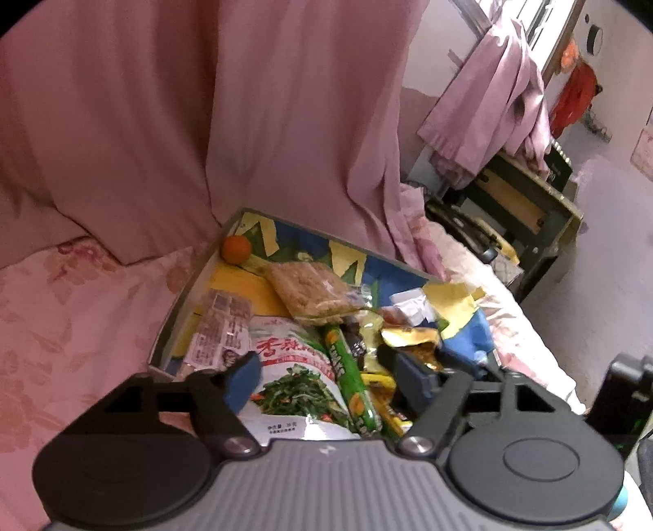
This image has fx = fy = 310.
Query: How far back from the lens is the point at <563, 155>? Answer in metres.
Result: Approx. 0.672 metres
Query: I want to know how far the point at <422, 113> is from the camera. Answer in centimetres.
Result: Approx. 59.2 centimetres
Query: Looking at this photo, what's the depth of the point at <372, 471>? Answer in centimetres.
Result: Approx. 5.2 centimetres
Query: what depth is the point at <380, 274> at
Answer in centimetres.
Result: Approx. 40.8 centimetres
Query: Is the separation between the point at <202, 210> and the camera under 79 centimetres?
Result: Yes
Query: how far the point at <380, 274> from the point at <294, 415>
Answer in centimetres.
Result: Approx. 27.5 centimetres
